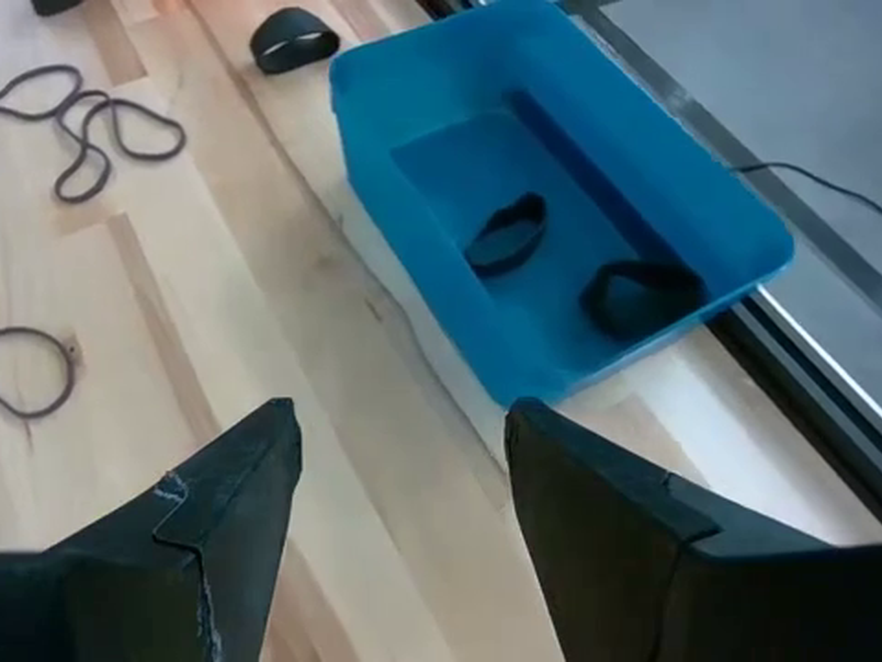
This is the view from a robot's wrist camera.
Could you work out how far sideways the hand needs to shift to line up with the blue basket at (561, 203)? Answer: 4 in to the right
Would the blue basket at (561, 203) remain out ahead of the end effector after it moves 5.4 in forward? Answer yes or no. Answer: Yes
